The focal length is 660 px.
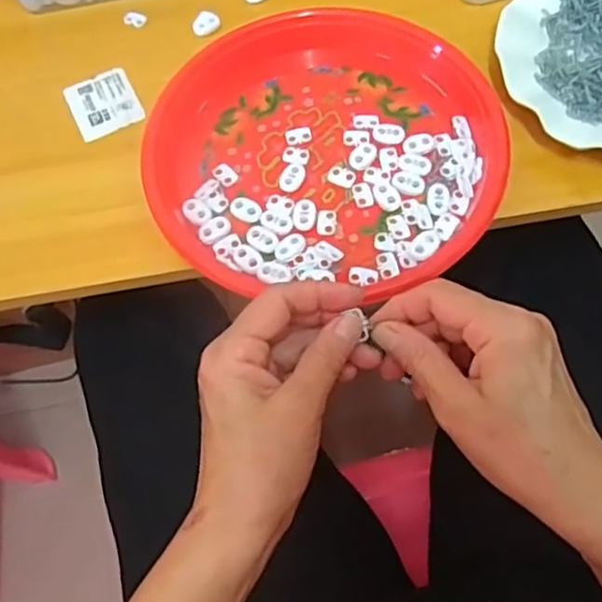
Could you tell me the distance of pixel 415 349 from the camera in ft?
1.08

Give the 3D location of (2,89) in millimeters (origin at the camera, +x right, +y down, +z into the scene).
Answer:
(-227, -162, 493)

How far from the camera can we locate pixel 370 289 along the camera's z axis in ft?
1.36

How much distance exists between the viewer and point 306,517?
1.632 feet

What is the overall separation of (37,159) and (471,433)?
0.35 metres

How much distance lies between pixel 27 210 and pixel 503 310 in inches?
12.78

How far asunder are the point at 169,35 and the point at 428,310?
328mm

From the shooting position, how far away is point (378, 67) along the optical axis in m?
0.48

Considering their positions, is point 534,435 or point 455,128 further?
point 455,128

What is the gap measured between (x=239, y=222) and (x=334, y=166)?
0.08 m

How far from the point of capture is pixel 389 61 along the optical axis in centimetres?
48.0

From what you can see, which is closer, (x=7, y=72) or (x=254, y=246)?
(x=254, y=246)

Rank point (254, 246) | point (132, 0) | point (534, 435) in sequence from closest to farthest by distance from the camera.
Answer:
point (534, 435) → point (254, 246) → point (132, 0)

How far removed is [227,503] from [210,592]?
0.04m

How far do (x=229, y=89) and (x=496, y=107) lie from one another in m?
0.19

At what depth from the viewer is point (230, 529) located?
0.962 feet

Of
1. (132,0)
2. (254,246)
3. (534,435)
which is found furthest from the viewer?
(132,0)

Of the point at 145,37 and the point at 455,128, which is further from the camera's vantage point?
the point at 145,37

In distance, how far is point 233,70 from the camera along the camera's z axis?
0.48 metres

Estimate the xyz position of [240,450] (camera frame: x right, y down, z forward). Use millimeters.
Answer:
(-27, 66, 300)

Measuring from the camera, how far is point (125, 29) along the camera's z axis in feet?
1.70

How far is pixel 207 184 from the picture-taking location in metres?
0.45

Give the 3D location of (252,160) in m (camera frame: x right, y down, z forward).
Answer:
(-0.034, -0.100, 0.458)
